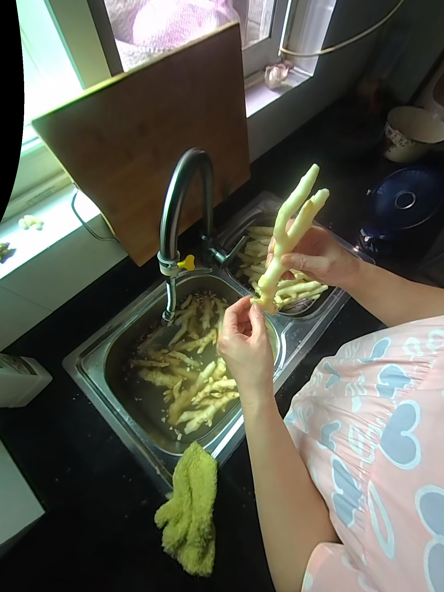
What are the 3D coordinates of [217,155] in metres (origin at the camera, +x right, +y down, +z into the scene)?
(-0.011, -0.335, 0.538)

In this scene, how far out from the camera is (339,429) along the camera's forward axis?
0.27 meters

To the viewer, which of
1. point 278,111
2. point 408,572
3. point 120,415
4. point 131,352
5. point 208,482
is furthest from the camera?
point 278,111

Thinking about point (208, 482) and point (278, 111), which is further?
point (278, 111)

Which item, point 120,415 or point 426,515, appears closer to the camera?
point 426,515

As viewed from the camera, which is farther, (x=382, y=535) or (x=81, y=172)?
(x=81, y=172)

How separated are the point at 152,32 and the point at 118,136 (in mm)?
977

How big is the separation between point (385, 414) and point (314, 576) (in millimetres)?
159

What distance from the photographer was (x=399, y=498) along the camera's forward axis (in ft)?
0.56

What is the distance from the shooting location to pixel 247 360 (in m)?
0.26

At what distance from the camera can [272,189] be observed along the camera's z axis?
0.96 metres

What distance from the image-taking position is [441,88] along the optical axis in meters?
0.66

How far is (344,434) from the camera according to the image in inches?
9.95

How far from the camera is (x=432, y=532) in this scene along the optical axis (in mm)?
143

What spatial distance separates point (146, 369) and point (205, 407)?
0.19 meters

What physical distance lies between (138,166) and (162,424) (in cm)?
58.6

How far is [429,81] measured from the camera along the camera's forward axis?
2.399 feet

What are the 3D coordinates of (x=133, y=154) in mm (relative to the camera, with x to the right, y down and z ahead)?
(-152, -244, 387)

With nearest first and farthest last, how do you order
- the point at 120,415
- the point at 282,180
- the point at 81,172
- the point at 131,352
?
1. the point at 81,172
2. the point at 120,415
3. the point at 131,352
4. the point at 282,180

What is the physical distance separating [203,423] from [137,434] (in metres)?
0.17

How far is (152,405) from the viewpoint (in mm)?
594

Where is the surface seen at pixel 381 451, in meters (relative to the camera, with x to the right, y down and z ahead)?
(0.146, 0.143, 0.207)

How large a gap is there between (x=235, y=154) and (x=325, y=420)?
1.960ft
